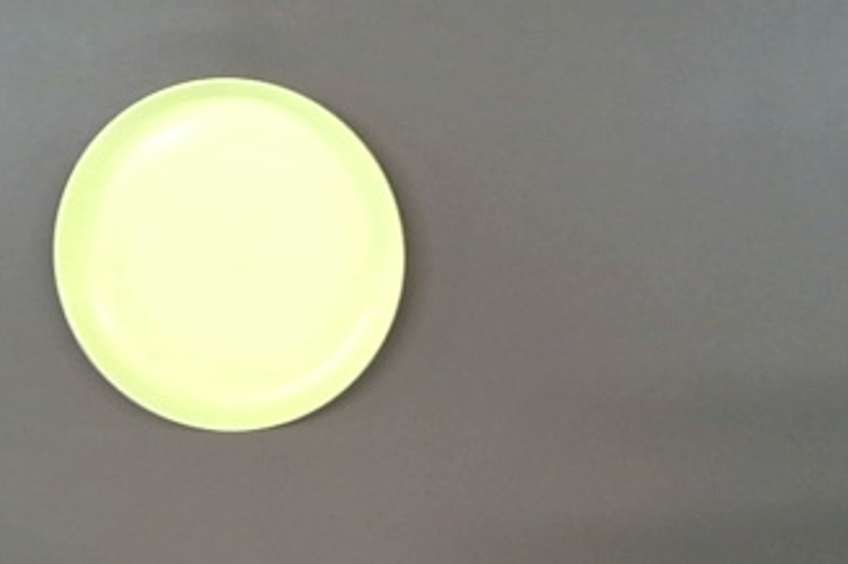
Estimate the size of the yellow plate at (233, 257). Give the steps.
Actual size ~ 18.8 cm
Edges: (228, 78), (228, 430)
Size in pixels = 430 - 78 = 352 px
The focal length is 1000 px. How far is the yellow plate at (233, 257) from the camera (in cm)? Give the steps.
Depth = focal length * actual size / size in pixels = 1000 * 18.8 / 352 = 53.4 cm
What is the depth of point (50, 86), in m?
0.536
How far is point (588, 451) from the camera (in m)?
0.560
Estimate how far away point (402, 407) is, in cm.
56.1
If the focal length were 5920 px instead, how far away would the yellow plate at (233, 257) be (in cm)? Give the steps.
Depth = focal length * actual size / size in pixels = 5920 * 18.8 / 352 = 316.2 cm
